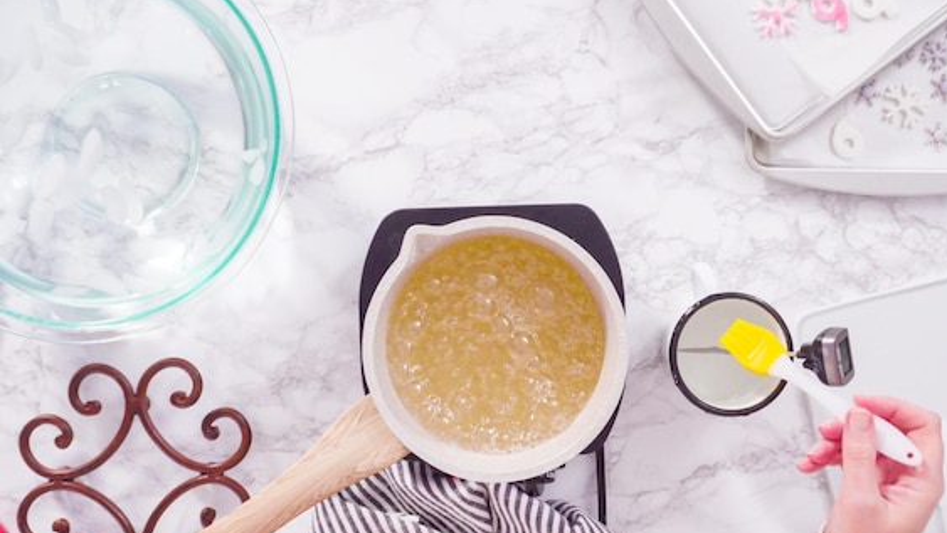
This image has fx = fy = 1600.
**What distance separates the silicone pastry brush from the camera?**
41.6 inches

